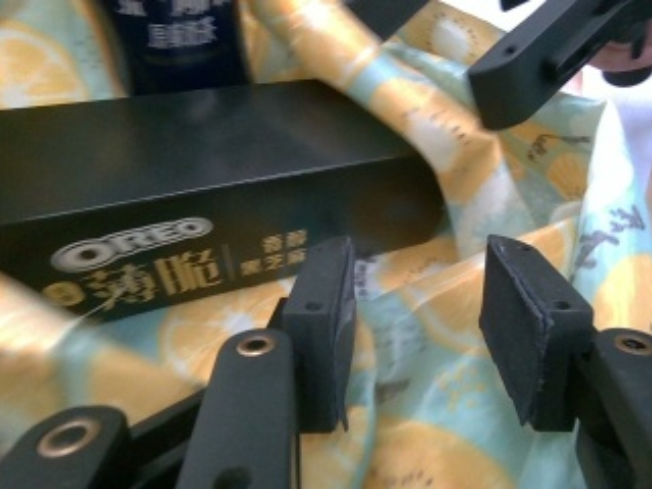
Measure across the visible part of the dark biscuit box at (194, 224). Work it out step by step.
Real size ≈ 6.5 cm
Opposite edges: (181, 92), (202, 297)
Size in pixels = √((202 − 181)² + (297 − 92)²) = 206 px
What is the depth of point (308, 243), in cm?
14.1
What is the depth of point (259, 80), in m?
0.170
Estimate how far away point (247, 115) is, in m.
0.132
